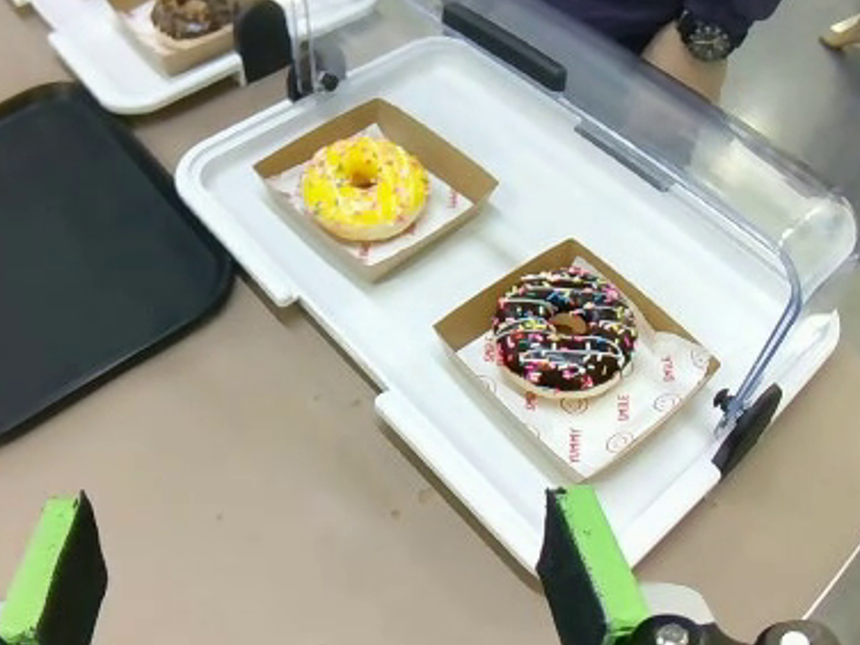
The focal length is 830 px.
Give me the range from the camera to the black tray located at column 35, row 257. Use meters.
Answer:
About 0.617 meters from the camera.
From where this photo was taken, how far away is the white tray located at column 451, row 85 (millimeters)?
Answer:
The camera is 737 millimeters from the white tray located at column 451, row 85.
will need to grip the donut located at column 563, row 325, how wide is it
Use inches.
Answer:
The donut located at column 563, row 325: about 3.6 inches.
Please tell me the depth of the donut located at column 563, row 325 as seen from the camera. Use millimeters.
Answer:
The depth is 511 millimeters.
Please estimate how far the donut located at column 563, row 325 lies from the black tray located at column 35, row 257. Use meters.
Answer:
Somewhere around 0.404 meters.
